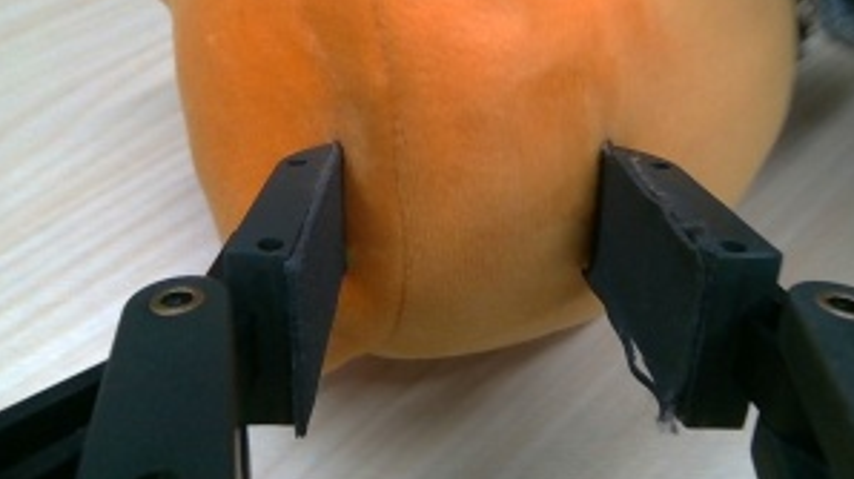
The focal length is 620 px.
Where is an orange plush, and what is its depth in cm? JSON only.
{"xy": [465, 4], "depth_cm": 10.8}
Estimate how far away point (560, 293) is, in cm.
10.8
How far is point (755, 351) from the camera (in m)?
0.069
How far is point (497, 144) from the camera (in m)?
0.110
